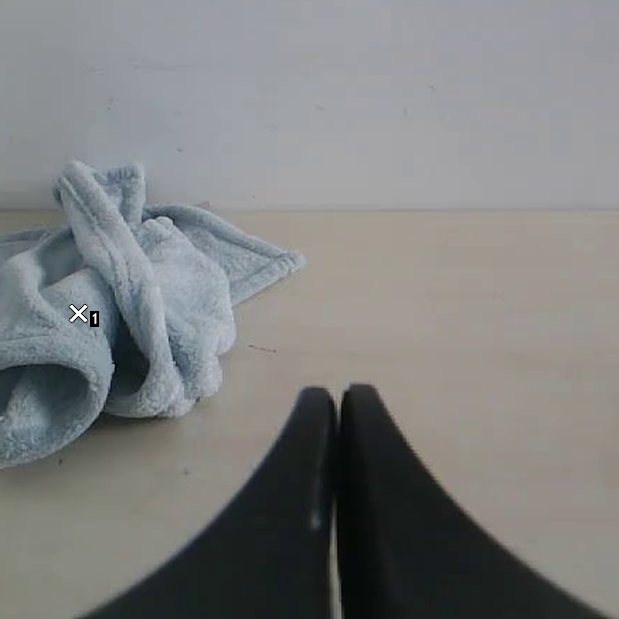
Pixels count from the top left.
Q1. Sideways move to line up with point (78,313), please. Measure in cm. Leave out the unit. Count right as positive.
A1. -14.1

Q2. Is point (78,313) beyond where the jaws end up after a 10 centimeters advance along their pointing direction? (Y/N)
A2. Y

